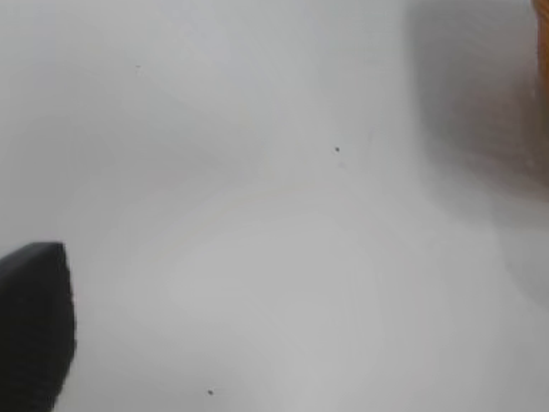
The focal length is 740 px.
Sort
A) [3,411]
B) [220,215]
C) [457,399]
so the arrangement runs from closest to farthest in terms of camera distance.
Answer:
[3,411], [457,399], [220,215]

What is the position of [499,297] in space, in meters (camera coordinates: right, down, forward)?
(0.126, 0.051, 0.411)

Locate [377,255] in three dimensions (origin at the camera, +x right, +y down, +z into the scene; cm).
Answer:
(5.9, 2.9, 42.5)

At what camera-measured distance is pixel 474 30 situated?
53.5 cm

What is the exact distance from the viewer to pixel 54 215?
0.437 meters

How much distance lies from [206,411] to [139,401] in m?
0.033

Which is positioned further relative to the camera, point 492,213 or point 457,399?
point 492,213

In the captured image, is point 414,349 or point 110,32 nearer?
point 414,349

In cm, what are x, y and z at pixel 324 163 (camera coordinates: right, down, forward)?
(3.1, -2.7, 46.3)

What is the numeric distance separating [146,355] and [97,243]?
0.075m

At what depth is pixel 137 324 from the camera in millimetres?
398

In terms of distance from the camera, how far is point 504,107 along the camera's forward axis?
1.614ft

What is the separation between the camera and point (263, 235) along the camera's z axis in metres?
0.432

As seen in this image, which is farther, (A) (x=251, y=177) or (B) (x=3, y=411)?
(A) (x=251, y=177)

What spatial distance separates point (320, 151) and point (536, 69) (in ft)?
0.584

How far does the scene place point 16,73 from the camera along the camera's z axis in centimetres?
50.0

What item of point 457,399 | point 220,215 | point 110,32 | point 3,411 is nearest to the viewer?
point 3,411

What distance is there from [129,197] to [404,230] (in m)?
0.163

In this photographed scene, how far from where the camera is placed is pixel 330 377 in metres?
0.383

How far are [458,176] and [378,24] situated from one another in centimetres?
14.5

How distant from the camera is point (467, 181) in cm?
45.6

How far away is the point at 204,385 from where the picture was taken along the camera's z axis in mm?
380

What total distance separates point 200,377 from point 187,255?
7.1 cm
